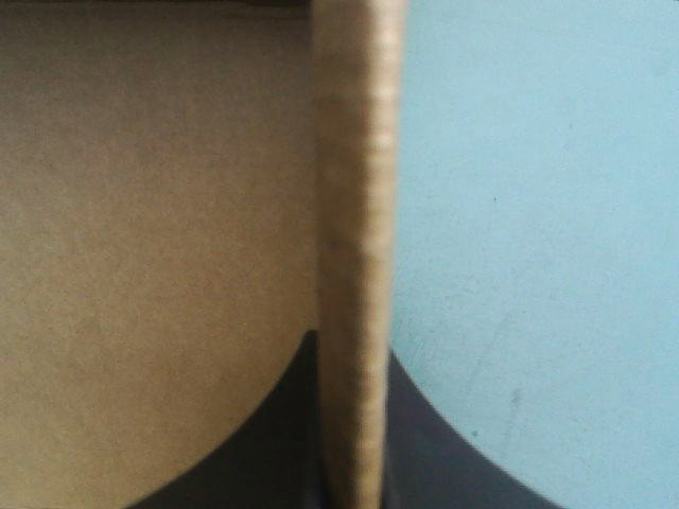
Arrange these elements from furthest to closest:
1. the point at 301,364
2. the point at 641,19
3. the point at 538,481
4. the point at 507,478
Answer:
the point at 641,19, the point at 538,481, the point at 301,364, the point at 507,478

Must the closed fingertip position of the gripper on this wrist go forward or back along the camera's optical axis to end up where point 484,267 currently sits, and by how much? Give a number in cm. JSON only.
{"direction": "forward", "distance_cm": 27.0}

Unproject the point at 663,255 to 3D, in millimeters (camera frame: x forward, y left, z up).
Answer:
(385, -236, -18)

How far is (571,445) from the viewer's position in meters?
0.352

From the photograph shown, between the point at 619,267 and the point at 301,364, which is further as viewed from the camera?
the point at 619,267

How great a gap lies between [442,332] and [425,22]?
0.269 meters

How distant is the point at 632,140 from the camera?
0.412m

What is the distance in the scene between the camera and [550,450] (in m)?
0.352

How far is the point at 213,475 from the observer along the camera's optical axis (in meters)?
0.067

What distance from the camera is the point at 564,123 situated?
1.384 feet

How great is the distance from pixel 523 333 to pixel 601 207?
115 mm

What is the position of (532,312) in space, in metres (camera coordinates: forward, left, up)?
(0.380, -0.140, -0.059)

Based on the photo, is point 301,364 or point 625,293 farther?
point 625,293

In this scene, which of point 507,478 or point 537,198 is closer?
point 507,478

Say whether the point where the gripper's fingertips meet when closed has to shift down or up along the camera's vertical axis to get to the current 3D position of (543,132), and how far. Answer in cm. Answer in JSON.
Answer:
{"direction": "up", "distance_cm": 11.1}

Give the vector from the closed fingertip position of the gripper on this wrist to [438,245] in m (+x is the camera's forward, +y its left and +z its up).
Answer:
(0.279, -0.075, 0.020)

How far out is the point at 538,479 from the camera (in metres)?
0.347

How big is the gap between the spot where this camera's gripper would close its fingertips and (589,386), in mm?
303

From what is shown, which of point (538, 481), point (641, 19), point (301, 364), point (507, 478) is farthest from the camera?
point (641, 19)

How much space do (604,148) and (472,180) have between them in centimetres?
10.4

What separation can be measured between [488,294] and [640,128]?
0.594 ft

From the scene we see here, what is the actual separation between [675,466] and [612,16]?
0.351 m

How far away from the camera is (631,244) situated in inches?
15.30

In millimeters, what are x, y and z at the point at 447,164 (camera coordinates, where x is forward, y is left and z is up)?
(420, -87, 52)

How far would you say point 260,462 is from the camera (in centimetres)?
6.9

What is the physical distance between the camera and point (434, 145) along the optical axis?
1.399ft

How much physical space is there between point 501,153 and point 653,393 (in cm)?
20.1
